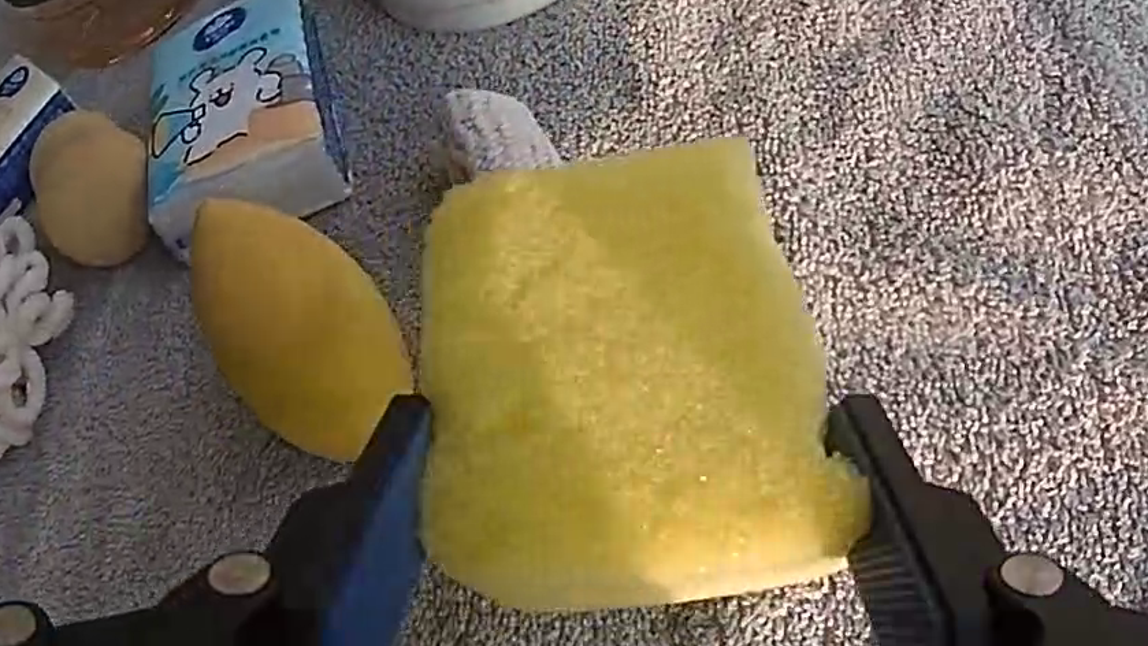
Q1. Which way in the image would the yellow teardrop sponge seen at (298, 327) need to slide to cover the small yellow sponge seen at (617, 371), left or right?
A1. Right

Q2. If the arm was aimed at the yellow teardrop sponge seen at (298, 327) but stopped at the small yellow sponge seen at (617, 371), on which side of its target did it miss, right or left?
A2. Right

